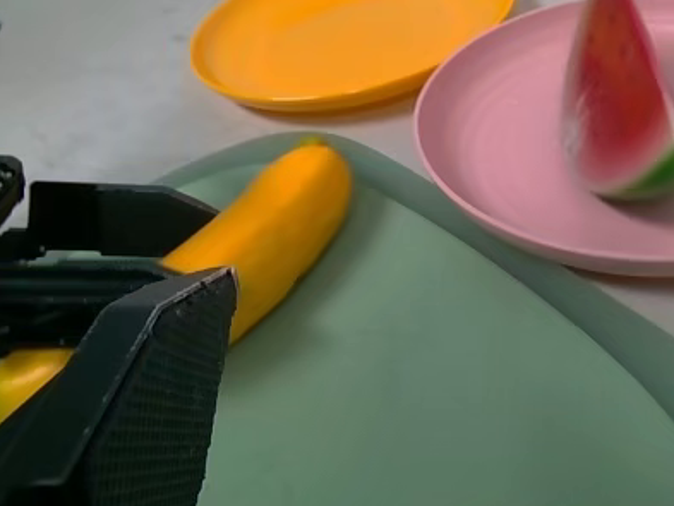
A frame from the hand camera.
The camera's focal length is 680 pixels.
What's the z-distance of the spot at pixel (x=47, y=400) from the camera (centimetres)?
Roughly 6.7 centimetres.
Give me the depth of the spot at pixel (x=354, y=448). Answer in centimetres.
Roughly 21.4 centimetres.
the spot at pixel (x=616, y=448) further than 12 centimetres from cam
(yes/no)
Yes.
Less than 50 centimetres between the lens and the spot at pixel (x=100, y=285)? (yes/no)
Yes.
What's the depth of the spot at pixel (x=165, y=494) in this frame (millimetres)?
Roughly 77 millimetres.
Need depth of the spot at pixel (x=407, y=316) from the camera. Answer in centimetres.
Roughly 24.5 centimetres.
